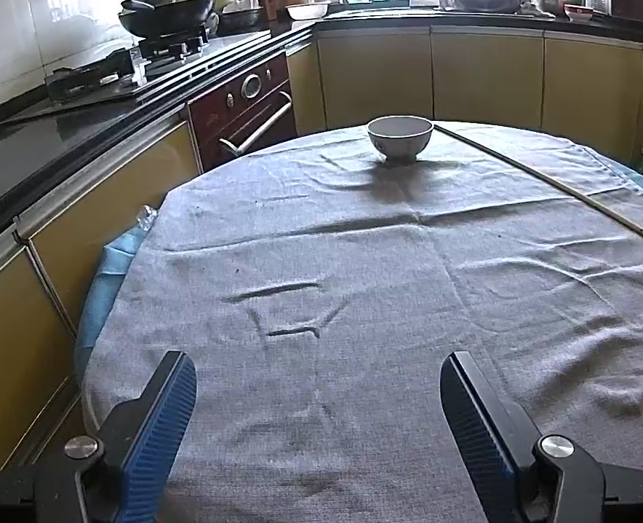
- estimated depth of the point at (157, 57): 41.4 inches
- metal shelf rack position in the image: not in the image
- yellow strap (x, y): no yellow strap visible
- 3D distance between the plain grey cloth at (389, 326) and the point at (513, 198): 12.2 inches
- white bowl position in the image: (400, 137)
